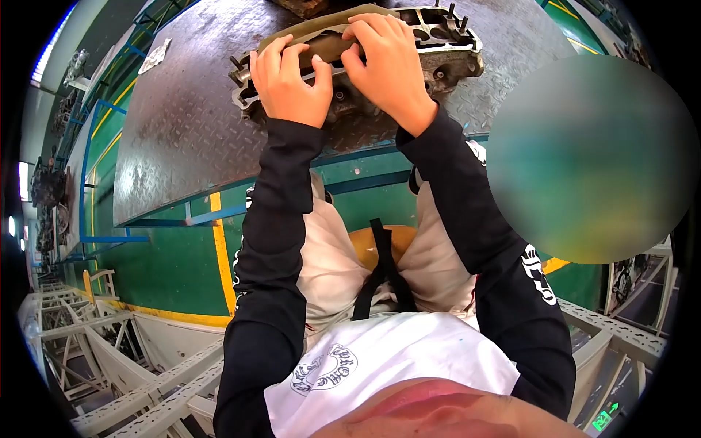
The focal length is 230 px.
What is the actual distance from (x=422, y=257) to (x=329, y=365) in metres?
0.259

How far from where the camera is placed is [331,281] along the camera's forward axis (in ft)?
1.319

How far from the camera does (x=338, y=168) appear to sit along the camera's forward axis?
1095mm

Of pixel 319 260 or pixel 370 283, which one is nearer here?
pixel 319 260

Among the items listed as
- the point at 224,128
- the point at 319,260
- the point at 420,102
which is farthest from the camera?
the point at 224,128

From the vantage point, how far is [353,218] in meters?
0.861

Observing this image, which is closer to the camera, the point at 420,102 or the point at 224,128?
the point at 420,102

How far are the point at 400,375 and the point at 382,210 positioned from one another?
29.08 inches

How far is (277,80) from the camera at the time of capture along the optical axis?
202mm

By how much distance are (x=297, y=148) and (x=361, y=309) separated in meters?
0.316

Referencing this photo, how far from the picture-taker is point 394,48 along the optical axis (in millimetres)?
176

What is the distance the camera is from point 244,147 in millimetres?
410

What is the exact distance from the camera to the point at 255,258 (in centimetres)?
28.6

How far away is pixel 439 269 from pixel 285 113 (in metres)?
0.334

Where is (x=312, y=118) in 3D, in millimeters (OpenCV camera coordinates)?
(-39, -113, 237)

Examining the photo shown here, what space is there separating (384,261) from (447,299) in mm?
190

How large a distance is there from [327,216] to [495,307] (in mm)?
314

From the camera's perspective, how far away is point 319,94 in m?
0.225

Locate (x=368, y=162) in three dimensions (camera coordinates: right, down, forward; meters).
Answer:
(0.108, -0.265, 1.063)

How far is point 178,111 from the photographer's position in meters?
0.446

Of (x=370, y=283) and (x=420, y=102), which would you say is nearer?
(x=420, y=102)

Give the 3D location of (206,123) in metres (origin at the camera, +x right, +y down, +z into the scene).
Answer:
(-0.335, -0.225, 0.430)

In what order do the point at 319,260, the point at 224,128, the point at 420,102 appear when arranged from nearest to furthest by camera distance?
1. the point at 420,102
2. the point at 319,260
3. the point at 224,128
